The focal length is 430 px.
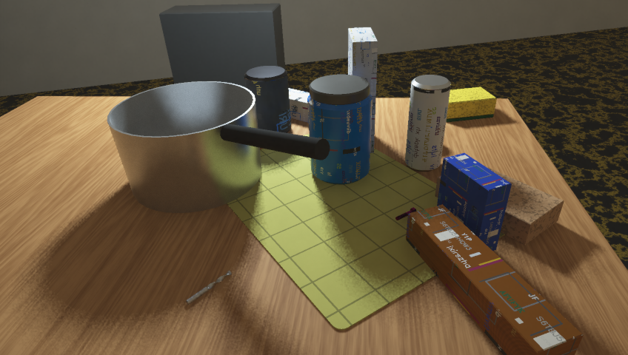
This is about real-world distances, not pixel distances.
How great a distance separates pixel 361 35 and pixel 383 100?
0.895ft

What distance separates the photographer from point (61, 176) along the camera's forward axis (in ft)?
2.227

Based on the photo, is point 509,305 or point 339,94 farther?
point 339,94

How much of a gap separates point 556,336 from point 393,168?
0.346 meters

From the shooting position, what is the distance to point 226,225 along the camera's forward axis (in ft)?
1.813

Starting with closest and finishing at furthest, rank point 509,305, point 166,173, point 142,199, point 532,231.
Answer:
1. point 509,305
2. point 532,231
3. point 166,173
4. point 142,199

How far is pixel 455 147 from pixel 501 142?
8.1 centimetres

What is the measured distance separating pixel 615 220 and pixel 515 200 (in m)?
1.577

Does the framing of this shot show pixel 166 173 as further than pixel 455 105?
No

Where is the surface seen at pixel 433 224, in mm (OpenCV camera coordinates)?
(131, 52, 471)

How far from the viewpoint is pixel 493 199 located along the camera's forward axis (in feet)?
1.455

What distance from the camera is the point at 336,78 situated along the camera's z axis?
59.9cm

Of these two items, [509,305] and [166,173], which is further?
[166,173]

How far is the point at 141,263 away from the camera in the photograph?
1.636 ft

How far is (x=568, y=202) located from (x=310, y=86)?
0.374 metres

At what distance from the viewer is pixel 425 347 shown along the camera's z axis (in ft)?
1.274

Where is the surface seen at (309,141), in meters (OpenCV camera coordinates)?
(-0.004, -0.036, 0.429)

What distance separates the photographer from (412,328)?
1.332ft

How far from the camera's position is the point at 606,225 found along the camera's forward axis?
1717 mm

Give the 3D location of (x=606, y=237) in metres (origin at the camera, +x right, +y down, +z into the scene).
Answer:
(1.131, 0.233, 1.657)

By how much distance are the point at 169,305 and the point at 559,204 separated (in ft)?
1.494

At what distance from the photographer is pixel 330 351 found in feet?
1.275

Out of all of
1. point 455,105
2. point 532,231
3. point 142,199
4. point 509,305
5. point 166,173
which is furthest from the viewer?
point 455,105
